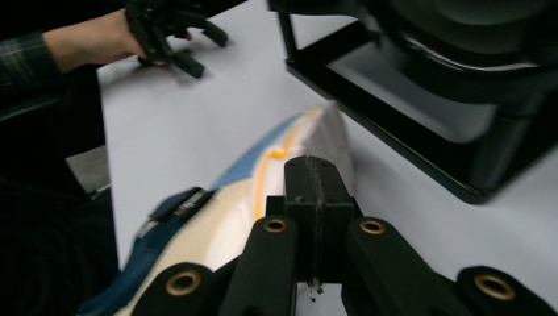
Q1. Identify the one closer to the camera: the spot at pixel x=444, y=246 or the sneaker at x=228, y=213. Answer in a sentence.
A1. The sneaker at x=228, y=213 is closer to the camera.

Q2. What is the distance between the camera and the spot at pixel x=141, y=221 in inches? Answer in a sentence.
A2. I'd say 10.2 inches.

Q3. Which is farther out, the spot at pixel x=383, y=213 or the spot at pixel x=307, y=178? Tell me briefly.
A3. the spot at pixel x=383, y=213

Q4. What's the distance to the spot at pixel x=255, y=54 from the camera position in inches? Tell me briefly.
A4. Looks like 16.2 inches.

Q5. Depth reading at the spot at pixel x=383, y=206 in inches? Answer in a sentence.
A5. I'd estimate 8.4 inches.

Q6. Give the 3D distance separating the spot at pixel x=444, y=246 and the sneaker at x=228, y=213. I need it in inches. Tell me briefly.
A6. Best guess: 6.0 inches.

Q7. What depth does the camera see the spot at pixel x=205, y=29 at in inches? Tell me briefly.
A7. Looks like 17.4 inches.

